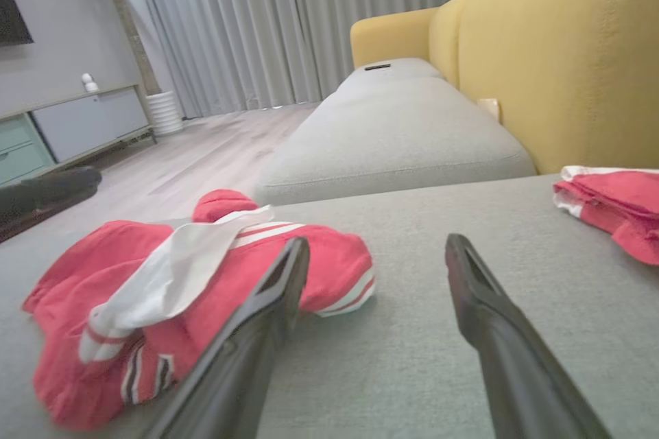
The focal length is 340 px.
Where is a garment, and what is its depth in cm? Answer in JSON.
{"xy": [127, 338], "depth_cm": 18.5}
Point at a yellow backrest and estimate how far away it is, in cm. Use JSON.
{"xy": [627, 46], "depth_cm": 44.8}
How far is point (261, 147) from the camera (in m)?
2.261
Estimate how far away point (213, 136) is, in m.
2.788
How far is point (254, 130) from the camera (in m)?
2.807
